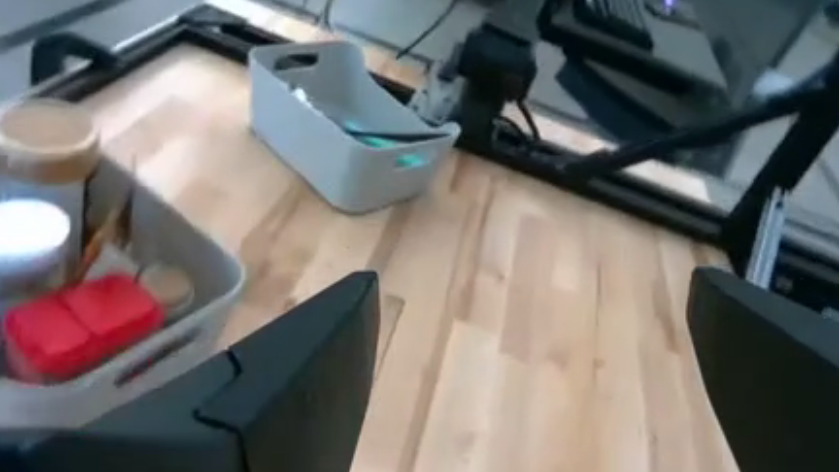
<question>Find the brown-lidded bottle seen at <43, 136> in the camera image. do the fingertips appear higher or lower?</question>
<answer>The fingertips are lower in the camera image.</answer>
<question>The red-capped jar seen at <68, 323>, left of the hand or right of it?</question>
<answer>Left.</answer>
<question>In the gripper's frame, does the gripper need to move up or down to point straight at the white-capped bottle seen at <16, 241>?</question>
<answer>In the end effector's frame, pointing straight at the white-capped bottle seen at <16, 241> requires the gripper to move down.</answer>
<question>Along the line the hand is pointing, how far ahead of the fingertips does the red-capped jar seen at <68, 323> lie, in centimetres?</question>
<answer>Looks like 17.9cm.</answer>
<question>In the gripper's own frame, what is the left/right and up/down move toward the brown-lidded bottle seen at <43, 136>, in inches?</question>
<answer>It's 10.9in to the left and 1.9in down in the gripper's frame.</answer>
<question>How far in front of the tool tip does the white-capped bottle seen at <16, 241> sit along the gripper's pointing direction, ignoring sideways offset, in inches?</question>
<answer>That'd be 7.6in.</answer>
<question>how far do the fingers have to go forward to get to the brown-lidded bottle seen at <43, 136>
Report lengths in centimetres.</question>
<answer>Something like 27.0cm.</answer>
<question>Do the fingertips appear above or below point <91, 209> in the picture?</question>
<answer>In the picture, the fingertips are below point <91, 209>.</answer>
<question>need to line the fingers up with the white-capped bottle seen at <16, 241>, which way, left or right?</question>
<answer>Hmm, left.</answer>
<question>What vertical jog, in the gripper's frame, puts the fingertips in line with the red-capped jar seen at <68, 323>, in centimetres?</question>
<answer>In the gripper's frame, the vertical correction needed to align with the red-capped jar seen at <68, 323> is 12.1cm down.</answer>
